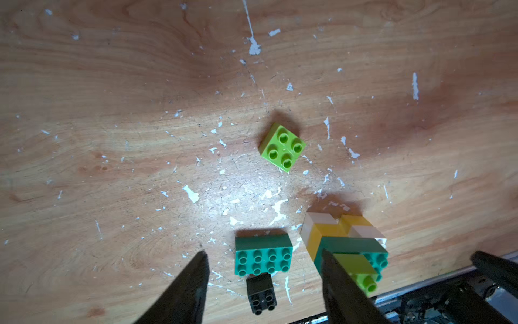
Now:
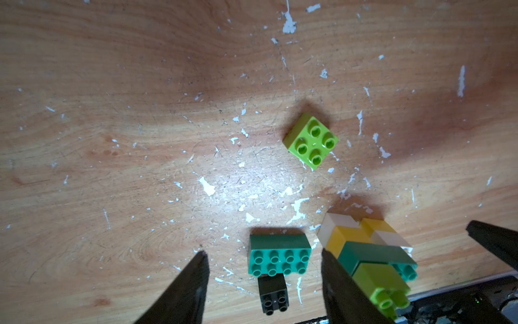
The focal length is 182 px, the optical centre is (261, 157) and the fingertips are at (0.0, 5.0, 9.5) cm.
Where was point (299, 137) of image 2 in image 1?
[270, 144]
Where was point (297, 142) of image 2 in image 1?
[268, 149]
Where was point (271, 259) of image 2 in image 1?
[255, 259]
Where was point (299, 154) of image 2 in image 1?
[271, 159]
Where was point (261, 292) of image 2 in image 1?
[249, 292]
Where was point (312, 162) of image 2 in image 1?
[284, 166]
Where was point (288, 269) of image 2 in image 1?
[271, 267]
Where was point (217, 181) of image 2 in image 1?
[200, 188]
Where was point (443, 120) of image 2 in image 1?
[404, 121]
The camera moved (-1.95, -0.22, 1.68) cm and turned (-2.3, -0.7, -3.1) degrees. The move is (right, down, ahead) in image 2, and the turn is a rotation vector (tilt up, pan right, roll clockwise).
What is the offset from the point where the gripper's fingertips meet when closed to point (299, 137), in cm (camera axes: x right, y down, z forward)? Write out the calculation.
In image 1: (270, 144)
Lens distortion: small
Without the rotation = (270, 144) rotated by (2.3, 0.7, 3.1) degrees = (273, 137)
Parallax in x = 273 - 299 = -26 px
Pixels from centre = 273 - 261 = 12 px
Depth = (focal length * move right - pixels from centre * move ahead) / parallax = (182 * (-1.95) - 12 * 1.68) / (-26) = (-354.9 - 20.16) / (-26) = -375.06 / (-26) = 14.4 cm
Right of the camera = (x - centre x) * depth / focal length = (299 - 261) * 14.4 / 182 = 3.0 cm
Down from the camera = (y - centre y) * depth / focal length = (137 - 157) * 14.4 / 182 = -1.6 cm
From the fingertips = (right, down, depth) - fingertips = (3.0, -1.6, 14.4) - (0.0, 5.0, 9.5) = (3.0, -6.6, 4.9) cm
Between the fingers? no
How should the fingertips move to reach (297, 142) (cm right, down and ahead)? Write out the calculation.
In image 1: (268, 149)
Lens distortion: small
Without the rotation = (268, 149) rotated by (2.3, 0.7, 3.1) degrees = (271, 142)
Parallax in x = 271 - 297 = -26 px
Pixels from centre = 271 - 261 = 10 px
Depth = (focal length * move right - pixels from centre * move ahead) / parallax = (182 * (-1.95) - 10 * 1.68) / (-26) = (-354.9 - 16.8) / (-26) = -371.7 / (-26) = 14.3 cm
Right of the camera = (x - centre x) * depth / focal length = (297 - 261) * 14.3 / 182 = 2.8 cm
Down from the camera = (y - centre y) * depth / focal length = (142 - 157) * 14.3 / 182 = -1.2 cm
From the fingertips = (right, down, depth) - fingertips = (2.8, -1.2, 14.3) - (0.0, 5.0, 9.5) = (2.8, -6.2, 4.8) cm
Between the fingers? no
